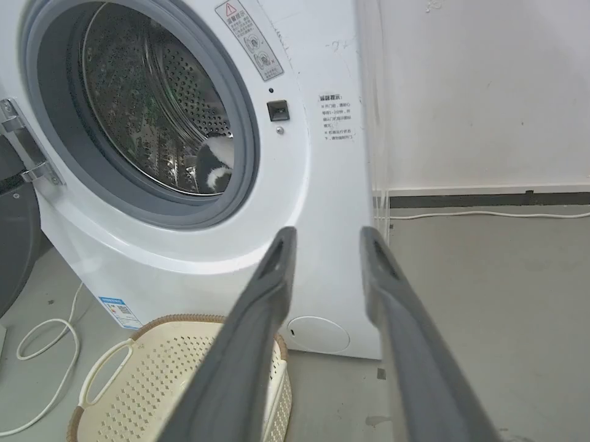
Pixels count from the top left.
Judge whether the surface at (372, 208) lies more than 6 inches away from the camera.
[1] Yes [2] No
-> [1] Yes
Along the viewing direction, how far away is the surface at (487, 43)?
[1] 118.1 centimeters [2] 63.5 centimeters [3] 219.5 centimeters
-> [2] 63.5 centimeters
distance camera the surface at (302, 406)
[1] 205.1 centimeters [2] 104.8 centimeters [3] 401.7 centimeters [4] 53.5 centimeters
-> [4] 53.5 centimeters
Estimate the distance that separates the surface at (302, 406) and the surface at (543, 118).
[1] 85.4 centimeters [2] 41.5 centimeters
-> [1] 85.4 centimeters
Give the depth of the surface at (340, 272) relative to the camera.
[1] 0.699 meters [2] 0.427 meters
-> [2] 0.427 meters
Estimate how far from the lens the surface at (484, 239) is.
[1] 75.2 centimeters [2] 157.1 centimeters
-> [1] 75.2 centimeters
